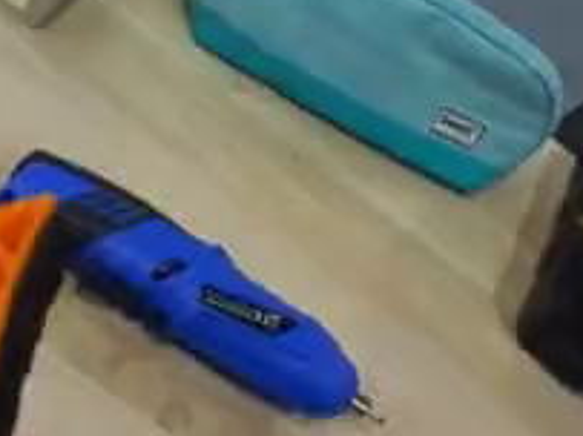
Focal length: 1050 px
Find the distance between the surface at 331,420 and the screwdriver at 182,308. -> 11.3 centimetres
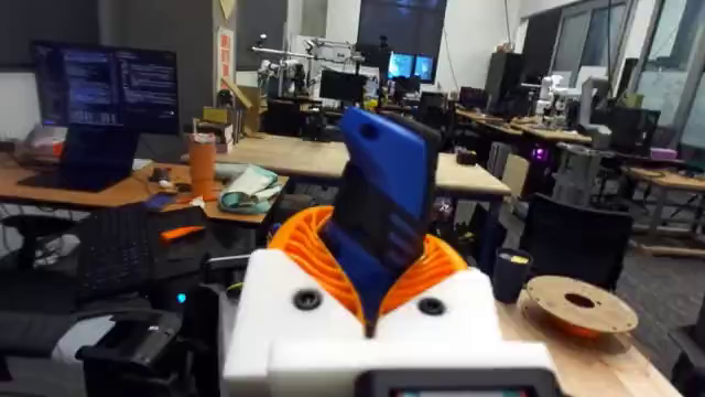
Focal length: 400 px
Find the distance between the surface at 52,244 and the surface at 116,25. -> 180.8 centimetres
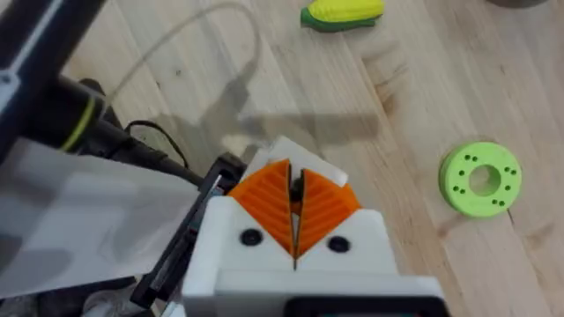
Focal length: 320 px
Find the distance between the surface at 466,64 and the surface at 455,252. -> 22.8 centimetres
